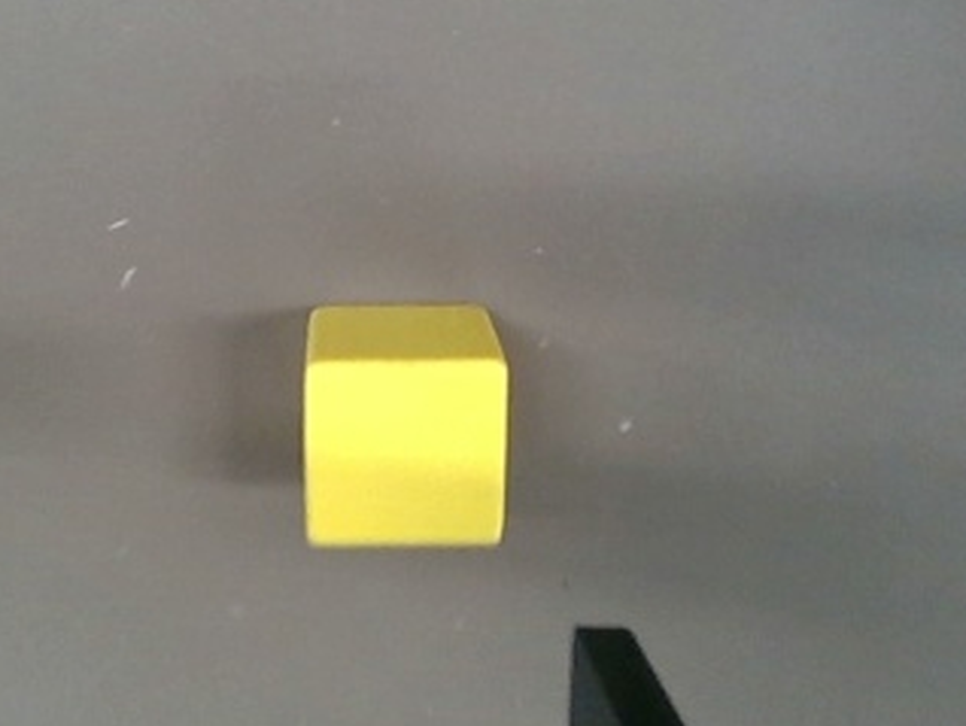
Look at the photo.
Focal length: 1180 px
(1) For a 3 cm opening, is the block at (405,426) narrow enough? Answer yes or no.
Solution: no
